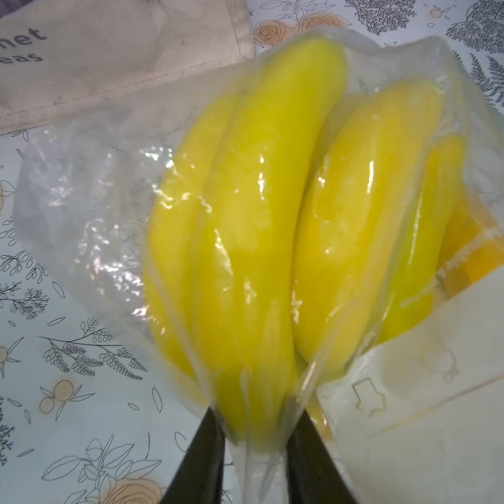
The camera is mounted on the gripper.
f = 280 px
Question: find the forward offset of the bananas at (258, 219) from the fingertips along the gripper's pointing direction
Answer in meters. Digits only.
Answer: 0.009

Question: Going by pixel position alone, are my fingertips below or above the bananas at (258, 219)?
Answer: below

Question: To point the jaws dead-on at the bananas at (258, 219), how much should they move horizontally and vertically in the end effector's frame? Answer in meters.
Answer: right by 0.002, up by 0.061

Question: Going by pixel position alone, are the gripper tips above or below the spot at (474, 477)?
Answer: above

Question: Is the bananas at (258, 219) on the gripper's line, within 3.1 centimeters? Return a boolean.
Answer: false

